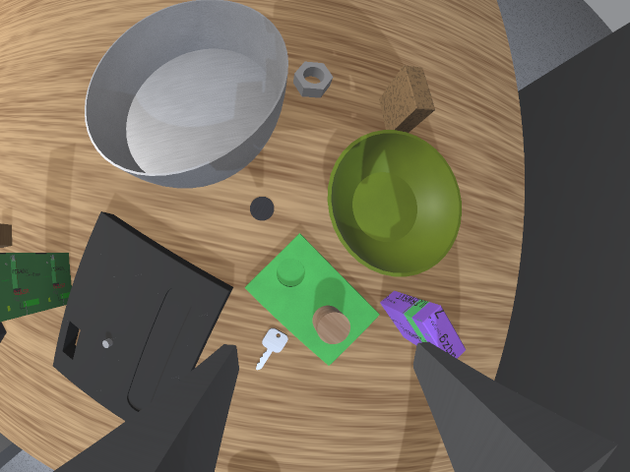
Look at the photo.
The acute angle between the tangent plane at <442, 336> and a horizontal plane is 0°.
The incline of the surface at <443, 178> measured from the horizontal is 65°.
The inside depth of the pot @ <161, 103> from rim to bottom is 0.07 meters.
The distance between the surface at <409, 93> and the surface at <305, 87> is 0.09 meters.
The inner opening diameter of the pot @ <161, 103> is 0.17 meters.
